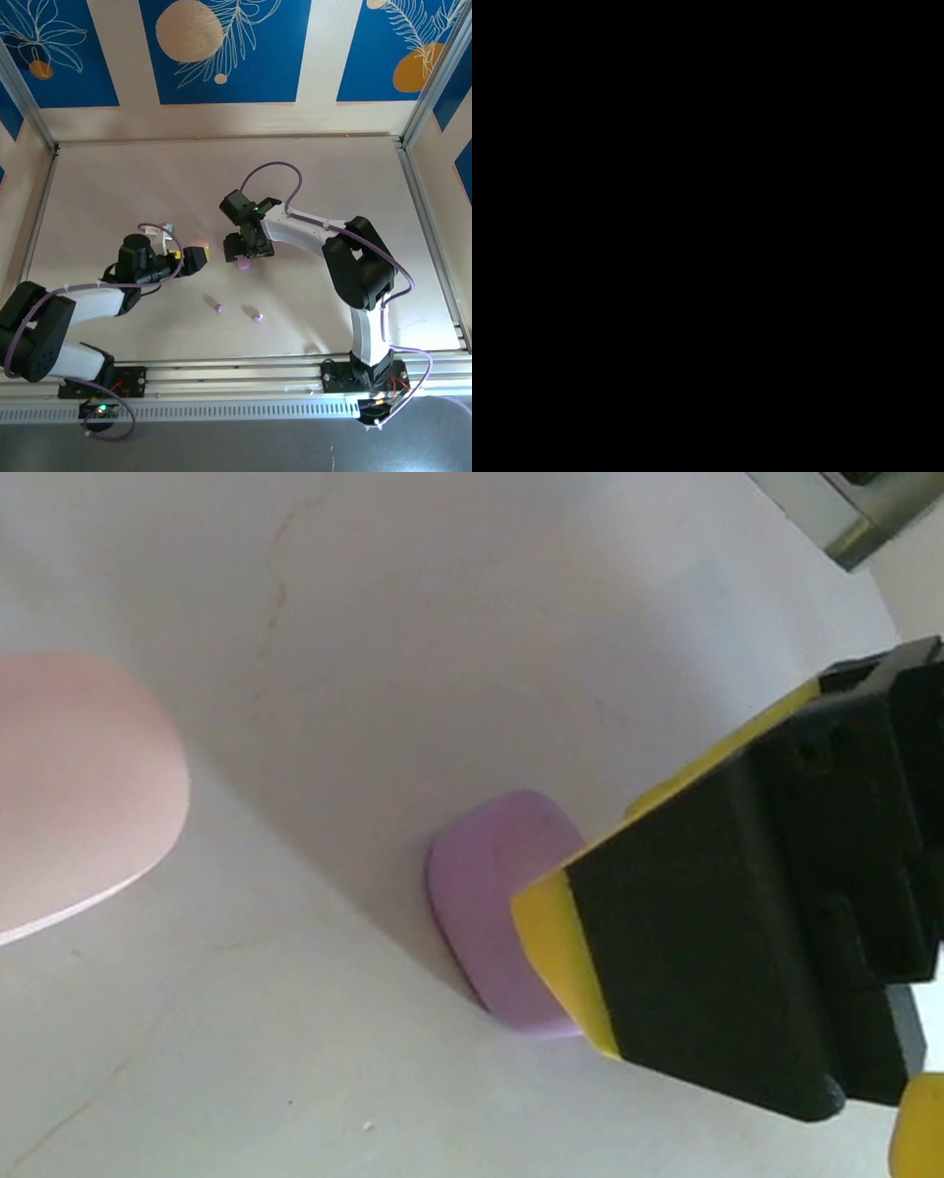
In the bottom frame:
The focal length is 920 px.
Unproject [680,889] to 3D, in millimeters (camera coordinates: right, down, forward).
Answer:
(33, 10, 151)

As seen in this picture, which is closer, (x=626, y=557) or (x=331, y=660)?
(x=331, y=660)

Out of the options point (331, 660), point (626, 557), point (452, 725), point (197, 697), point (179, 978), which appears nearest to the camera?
point (179, 978)

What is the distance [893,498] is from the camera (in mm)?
159

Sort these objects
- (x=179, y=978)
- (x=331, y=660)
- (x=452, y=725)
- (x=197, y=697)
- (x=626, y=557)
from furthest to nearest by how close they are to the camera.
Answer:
(x=626, y=557), (x=452, y=725), (x=331, y=660), (x=197, y=697), (x=179, y=978)

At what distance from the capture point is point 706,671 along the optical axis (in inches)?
15.12

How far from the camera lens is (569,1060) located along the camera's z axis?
0.784 feet

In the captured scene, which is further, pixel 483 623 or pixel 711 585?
pixel 711 585

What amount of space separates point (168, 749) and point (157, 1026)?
0.161 feet

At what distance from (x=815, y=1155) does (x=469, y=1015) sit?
164mm

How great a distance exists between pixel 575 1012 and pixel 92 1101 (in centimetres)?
8.4

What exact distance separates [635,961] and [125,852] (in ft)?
0.28

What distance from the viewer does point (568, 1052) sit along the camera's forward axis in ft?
0.79

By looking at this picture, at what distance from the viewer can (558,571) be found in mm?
321

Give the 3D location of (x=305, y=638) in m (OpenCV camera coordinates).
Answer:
(-0.040, -0.045, 0.218)

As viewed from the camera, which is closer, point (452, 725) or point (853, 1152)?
point (452, 725)

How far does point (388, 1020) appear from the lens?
19.8 centimetres

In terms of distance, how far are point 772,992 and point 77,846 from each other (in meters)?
0.11

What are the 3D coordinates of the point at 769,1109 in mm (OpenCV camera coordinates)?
(48, 46, 154)

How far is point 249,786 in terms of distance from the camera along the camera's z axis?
0.628 ft

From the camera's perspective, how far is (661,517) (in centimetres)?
40.5

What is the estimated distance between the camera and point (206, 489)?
0.21 meters

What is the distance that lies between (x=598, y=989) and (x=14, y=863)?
0.320 feet
